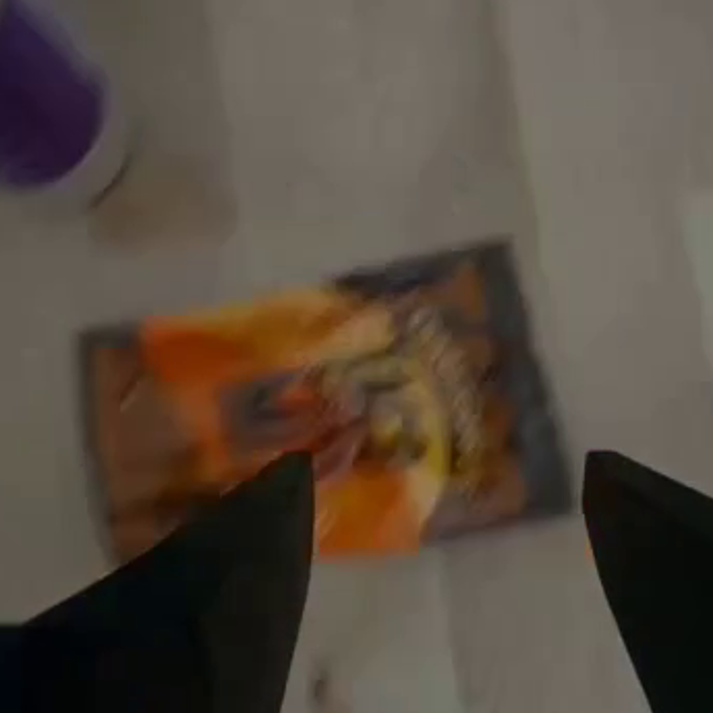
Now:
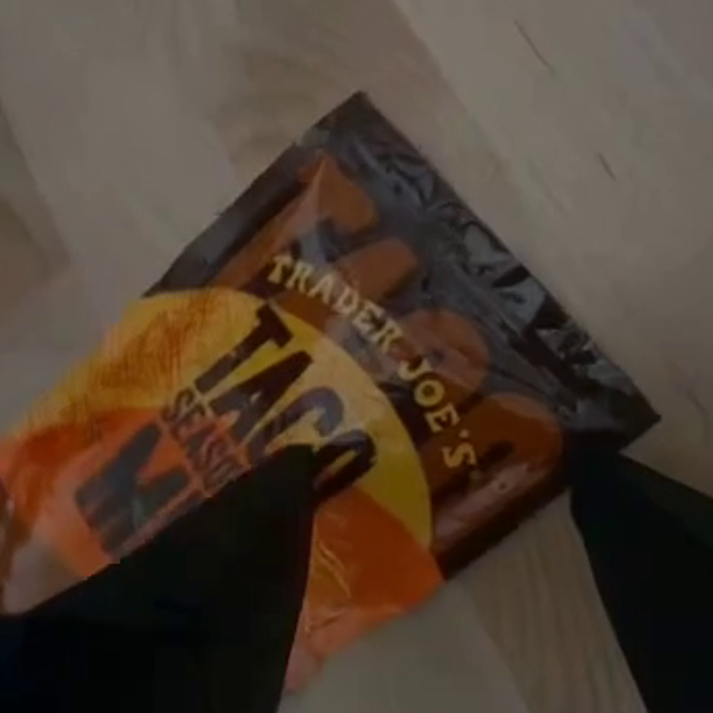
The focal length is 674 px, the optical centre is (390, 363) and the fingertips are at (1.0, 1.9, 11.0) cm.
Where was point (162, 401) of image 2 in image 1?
[305, 360]
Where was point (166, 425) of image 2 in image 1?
[302, 376]
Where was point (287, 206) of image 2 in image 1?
[434, 283]
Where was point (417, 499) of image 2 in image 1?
[432, 493]
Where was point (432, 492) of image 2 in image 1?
[442, 492]
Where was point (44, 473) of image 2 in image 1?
[191, 360]
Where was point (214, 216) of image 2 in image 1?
[378, 261]
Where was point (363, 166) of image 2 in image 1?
[490, 288]
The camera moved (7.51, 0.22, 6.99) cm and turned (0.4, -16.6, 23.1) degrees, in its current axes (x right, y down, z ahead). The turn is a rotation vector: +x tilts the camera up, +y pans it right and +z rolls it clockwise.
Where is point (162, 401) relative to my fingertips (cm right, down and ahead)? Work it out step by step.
In image 1: (305, 360)
Lens distortion: small
Corrected for the turn = (305, 360) rotated by (-0.4, 16.6, -23.1) degrees = (503, 359)
Disparity in x = 503 - 162 = 341 px
Pixels from centre = 503 - 390 = 113 px
Depth = (focal length × move right - pixels from centre × move ahead) / disparity = (674 × 7.51 - 113 × 6.99) / 341 = (5061.74 - 789.87) / 341 = 4271.87 / 341 = 12.5 cm
Right of the camera = (x - centre x) × depth / focal length = (162 - 390) × 12.5 / 674 = -4.2 cm
Down from the camera = (y - centre y) × depth / focal length = (401 - 363) × 12.5 / 674 = 0.7 cm
From the fingertips = (right, down, depth) - fingertips = (-4.2, 0.7, 12.5) - (1.0, 1.9, 11.0) = (-5.2, -1.2, 1.5) cm
Would closing now pinch that exact spot? no
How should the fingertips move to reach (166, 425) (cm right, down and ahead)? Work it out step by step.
In image 1: (302, 376)
Lens distortion: small
Corrected for the turn = (302, 376) rotated by (-0.4, 16.6, -23.1) degrees = (507, 375)
Disparity in x = 507 - 166 = 341 px
Pixels from centre = 507 - 390 = 117 px
Depth = (focal length × move right - pixels from centre × move ahead) / disparity = (674 × 7.51 - 117 × 6.99) / 341 = (5061.74 - 817.83) / 341 = 4243.91 / 341 = 12.4 cm
Right of the camera = (x - centre x) × depth / focal length = (166 - 390) × 12.4 / 674 = -4.1 cm
Down from the camera = (y - centre y) × depth / focal length = (425 - 363) × 12.4 / 674 = 1.1 cm
From the fingertips = (right, down, depth) - fingertips = (-4.1, 1.1, 12.4) - (1.0, 1.9, 11.0) = (-5.1, -0.8, 1.4) cm
Would closing now pinch that exact spot? no
